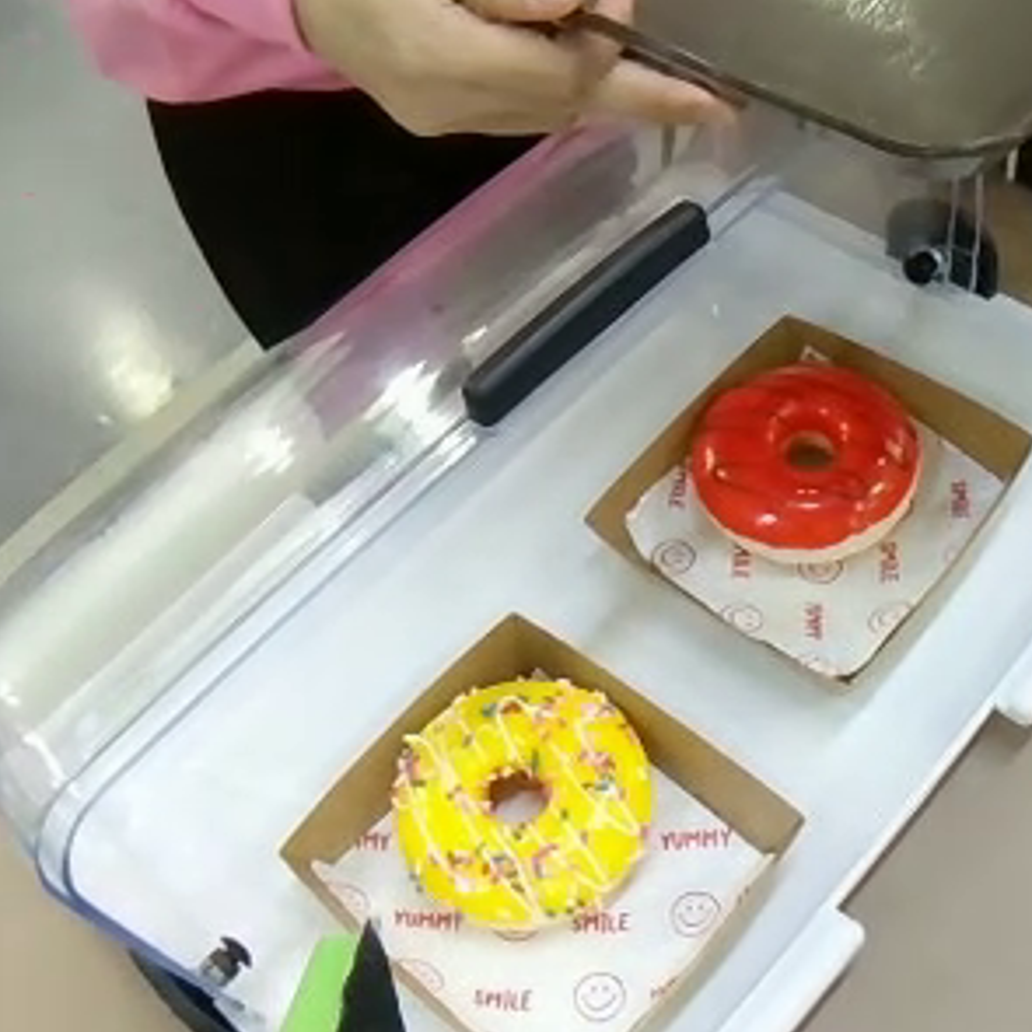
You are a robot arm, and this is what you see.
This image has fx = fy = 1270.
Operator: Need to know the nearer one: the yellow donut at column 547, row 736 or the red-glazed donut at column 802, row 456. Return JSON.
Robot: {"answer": "yellow donut"}
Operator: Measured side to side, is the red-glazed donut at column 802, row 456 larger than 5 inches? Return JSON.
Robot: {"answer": false}
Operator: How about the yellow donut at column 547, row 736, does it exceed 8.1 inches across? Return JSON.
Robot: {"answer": false}
